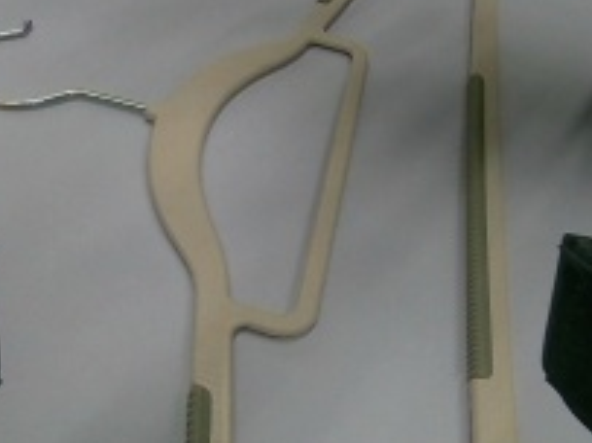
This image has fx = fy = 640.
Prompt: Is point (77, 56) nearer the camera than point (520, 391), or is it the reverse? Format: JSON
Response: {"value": "point (520, 391)"}

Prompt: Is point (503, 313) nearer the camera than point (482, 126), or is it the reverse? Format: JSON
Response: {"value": "point (503, 313)"}

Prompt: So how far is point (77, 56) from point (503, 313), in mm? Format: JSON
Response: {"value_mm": 183}

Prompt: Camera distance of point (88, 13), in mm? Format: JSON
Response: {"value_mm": 266}

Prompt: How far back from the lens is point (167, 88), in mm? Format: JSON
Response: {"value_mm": 244}

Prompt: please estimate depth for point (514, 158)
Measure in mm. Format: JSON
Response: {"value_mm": 258}

